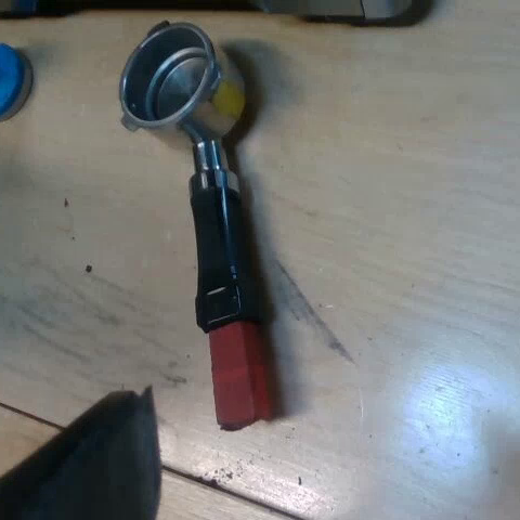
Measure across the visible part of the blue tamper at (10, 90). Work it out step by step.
Physical size ≈ 4.6 cm
Edge pixels: (10, 46), (10, 117)
Size in pixels = 117 - 46 = 71 px
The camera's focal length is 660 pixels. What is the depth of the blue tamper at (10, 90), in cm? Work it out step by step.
Depth = focal length · physical size / size in pixels = 660 · 4.6 / 71 = 42.8 cm
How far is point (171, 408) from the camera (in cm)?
34.7
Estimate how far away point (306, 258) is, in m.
0.336
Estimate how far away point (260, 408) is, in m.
0.303
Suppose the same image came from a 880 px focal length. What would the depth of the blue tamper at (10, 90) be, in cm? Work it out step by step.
Depth = focal length · physical size / size in pixels = 880 · 4.6 / 71 = 57.0 cm
